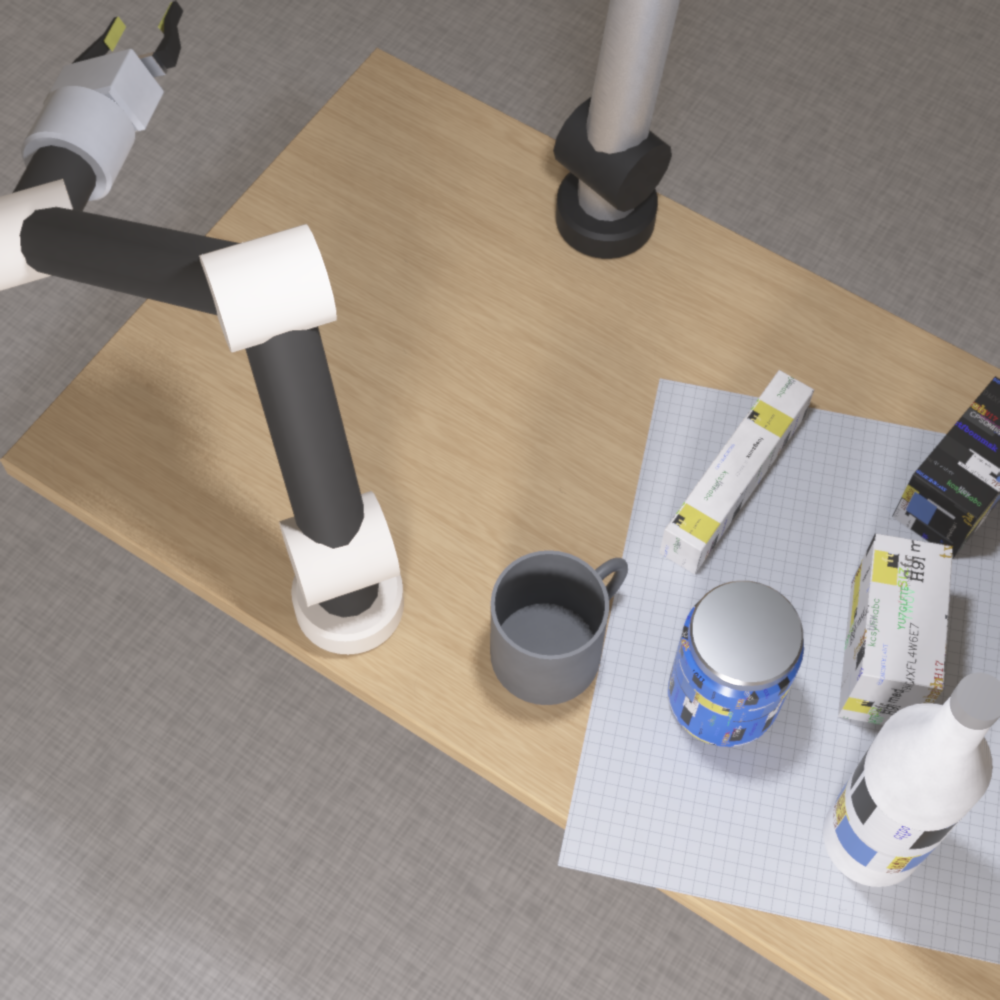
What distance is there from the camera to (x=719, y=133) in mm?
2383

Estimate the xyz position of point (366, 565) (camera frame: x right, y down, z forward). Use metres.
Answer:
(-0.098, 0.048, 1.189)

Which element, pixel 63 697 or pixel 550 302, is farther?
pixel 63 697

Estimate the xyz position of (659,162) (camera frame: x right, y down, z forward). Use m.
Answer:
(0.137, -0.290, 1.391)

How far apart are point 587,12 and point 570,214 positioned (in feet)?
3.794

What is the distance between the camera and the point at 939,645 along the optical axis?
1.197 metres

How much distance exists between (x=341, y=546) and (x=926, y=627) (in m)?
0.437

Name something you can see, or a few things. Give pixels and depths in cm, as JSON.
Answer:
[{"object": "jar", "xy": [735, 663], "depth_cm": 114.7}, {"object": "box", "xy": [735, 472], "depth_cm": 131.4}]

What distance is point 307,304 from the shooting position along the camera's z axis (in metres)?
1.050

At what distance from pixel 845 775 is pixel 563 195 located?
0.569 meters

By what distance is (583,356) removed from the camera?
4.655 feet

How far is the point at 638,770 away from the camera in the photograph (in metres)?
1.245

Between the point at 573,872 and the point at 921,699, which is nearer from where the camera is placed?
the point at 921,699

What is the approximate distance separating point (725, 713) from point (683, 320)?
1.322 feet

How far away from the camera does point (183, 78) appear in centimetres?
242.2

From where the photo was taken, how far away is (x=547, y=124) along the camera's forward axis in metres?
2.387

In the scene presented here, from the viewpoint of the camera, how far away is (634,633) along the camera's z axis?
4.257 feet

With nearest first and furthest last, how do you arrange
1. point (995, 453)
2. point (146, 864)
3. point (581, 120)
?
point (995, 453) → point (581, 120) → point (146, 864)
